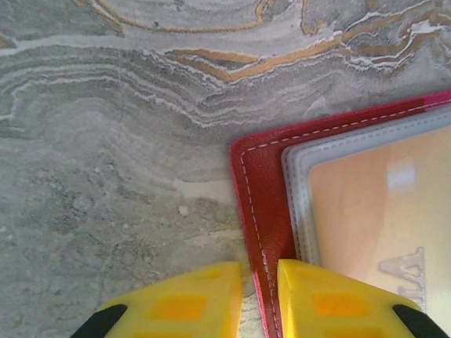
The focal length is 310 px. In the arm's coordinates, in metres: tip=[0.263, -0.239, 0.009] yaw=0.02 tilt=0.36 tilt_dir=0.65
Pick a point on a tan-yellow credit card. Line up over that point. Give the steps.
Tan-yellow credit card: pixel (398, 205)
Going straight down, the gripper lands at: (259, 274)
Error right in the picture: about 0.040 m
Error up in the picture: about 0.020 m
Picture right, in the arm's axes = (cos(yaw), sin(yaw)) = (cos(0.02), sin(0.02)) = (1.000, 0.020)
Picture up, in the arm's axes = (-sin(yaw), cos(yaw)) = (-0.020, 1.000)
Move = error right * picture right + error up * picture up = 0.040 * (1.000, 0.020) + 0.020 * (-0.020, 1.000) = (0.040, 0.021) m
New position = tip + move = (0.263, -0.239) + (0.040, 0.021) = (0.303, -0.218) m
Length of the move = sqrt(0.040^2 + 0.021^2) = 0.045 m
Lined up already (within 0.02 m)? 0.045 >= 0.02, so no
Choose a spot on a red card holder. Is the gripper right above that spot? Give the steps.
Red card holder: pixel (255, 154)
Going straight down, the gripper lands at: (259, 274)
Error right in the picture: about -0.001 m
Error up in the picture: about 0.037 m
Picture right, in the arm's axes = (cos(yaw), sin(yaw)) = (cos(0.02), sin(0.02)) = (1.000, 0.020)
Picture up, in the arm's axes = (-sin(yaw), cos(yaw)) = (-0.020, 1.000)
Move = error right * picture right + error up * picture up = -0.001 * (1.000, 0.020) + 0.037 * (-0.020, 1.000) = (-0.002, 0.037) m
New position = tip + move = (0.263, -0.239) + (-0.002, 0.037) = (0.261, -0.202) m
Length of the move = sqrt((-0.002)^2 + 0.037^2) = 0.037 m
Lined up (within 0.02 m)? 0.037 >= 0.02, so no
